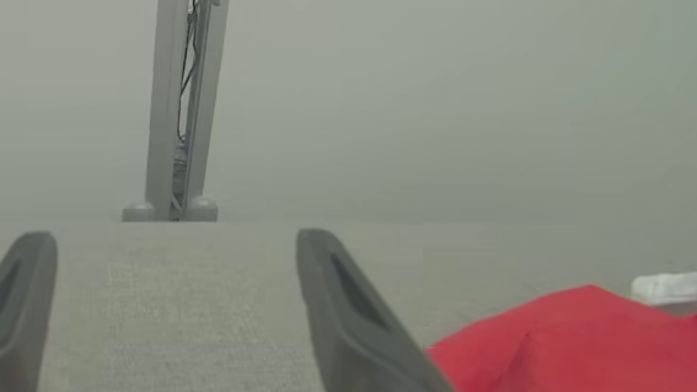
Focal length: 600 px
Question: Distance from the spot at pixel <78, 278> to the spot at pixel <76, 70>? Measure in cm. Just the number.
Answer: 34.5

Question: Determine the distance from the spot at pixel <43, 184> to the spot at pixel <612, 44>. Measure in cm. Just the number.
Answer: 68.7

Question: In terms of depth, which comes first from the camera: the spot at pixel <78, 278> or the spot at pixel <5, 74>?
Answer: spot at pixel <78, 278>

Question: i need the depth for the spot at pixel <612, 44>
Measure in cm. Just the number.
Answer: 80.9

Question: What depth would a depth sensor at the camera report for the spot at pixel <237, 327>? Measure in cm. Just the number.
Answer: 31.1

